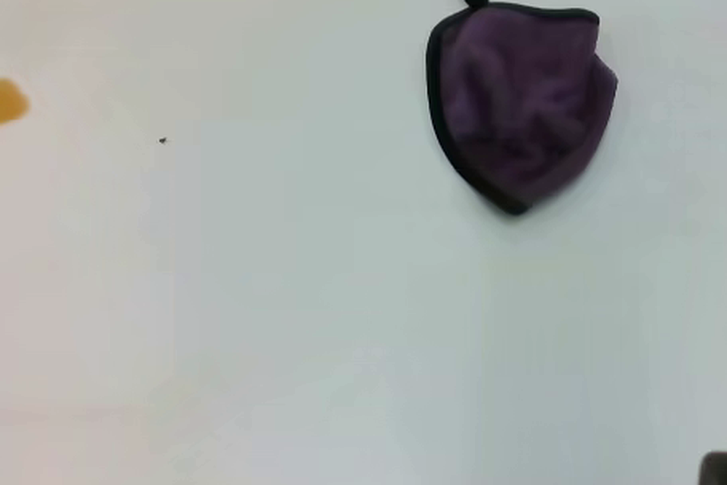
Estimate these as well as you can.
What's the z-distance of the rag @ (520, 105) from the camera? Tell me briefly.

I'd say 58.8 centimetres.

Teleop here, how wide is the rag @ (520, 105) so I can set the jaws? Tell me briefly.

My estimate is 12.3 centimetres.

